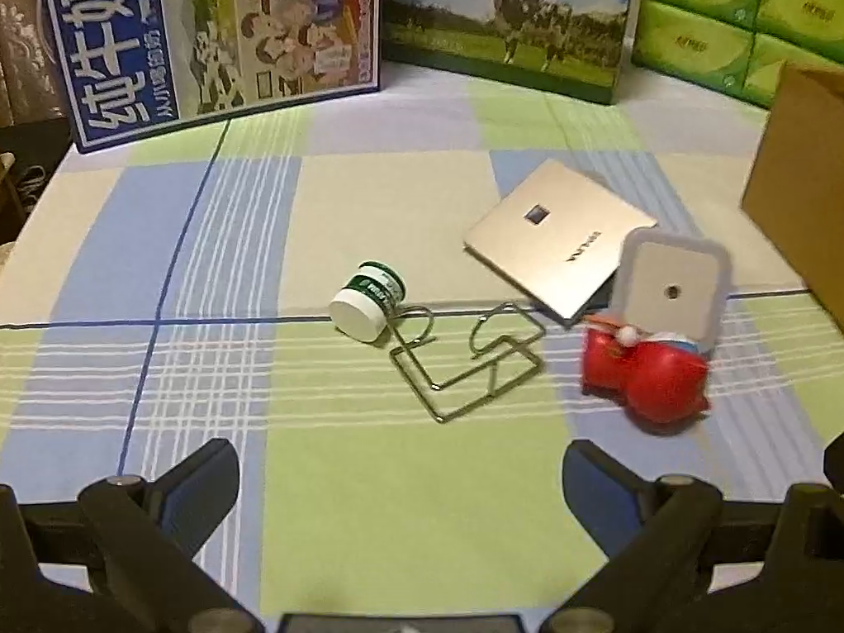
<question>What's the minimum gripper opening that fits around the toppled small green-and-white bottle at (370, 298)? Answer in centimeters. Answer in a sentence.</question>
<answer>From the image, the width of the toppled small green-and-white bottle at (370, 298) is estimated at 3.0 cm.</answer>
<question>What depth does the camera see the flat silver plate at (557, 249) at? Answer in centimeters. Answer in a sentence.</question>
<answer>In camera coordinates, the flat silver plate at (557, 249) has a depth of 35.5 cm.</answer>
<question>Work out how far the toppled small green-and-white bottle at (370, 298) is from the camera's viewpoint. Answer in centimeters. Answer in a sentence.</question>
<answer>Seen from the camera, the toppled small green-and-white bottle at (370, 298) lies at a depth of 31.5 cm.</answer>
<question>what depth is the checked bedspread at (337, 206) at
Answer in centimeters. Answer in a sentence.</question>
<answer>The range from the camera to the checked bedspread at (337, 206) is 41.6 cm.</answer>
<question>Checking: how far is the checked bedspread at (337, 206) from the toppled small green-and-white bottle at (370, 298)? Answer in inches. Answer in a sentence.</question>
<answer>The toppled small green-and-white bottle at (370, 298) lies at a distance from the checked bedspread at (337, 206) of about 4.8 in.</answer>
